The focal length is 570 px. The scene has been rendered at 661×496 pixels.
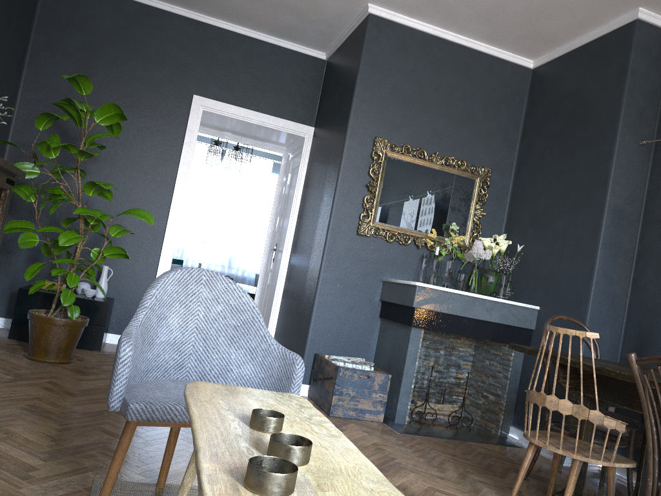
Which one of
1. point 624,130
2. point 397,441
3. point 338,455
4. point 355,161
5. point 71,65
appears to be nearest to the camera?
point 338,455

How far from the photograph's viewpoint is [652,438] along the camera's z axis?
5.88 ft

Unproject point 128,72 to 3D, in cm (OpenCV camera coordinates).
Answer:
(-175, -160, 496)

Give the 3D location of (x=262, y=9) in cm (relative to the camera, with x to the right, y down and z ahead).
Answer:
(-57, -207, 479)

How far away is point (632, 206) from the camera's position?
12.4 feet

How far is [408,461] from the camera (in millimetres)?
3038

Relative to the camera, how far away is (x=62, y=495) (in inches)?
73.9

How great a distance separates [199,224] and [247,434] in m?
8.80

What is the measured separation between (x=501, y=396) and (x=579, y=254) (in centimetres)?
117

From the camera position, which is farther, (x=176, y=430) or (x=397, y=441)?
(x=397, y=441)

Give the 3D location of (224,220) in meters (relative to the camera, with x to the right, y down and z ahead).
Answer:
(-1.80, -0.62, 9.68)

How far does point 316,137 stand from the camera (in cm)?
526

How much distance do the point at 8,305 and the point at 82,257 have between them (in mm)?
686

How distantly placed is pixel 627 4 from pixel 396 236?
2.18 meters

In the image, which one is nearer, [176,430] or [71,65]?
[176,430]

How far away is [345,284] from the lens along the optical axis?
172 inches

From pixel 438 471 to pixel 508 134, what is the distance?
2.94 m

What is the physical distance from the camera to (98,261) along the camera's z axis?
397 centimetres

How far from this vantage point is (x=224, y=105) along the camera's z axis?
17.0ft

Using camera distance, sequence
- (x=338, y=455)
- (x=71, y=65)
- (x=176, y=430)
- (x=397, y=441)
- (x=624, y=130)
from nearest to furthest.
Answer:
(x=338, y=455)
(x=176, y=430)
(x=397, y=441)
(x=624, y=130)
(x=71, y=65)

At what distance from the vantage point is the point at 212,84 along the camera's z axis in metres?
5.17

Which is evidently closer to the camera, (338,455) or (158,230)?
(338,455)

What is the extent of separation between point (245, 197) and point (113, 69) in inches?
195
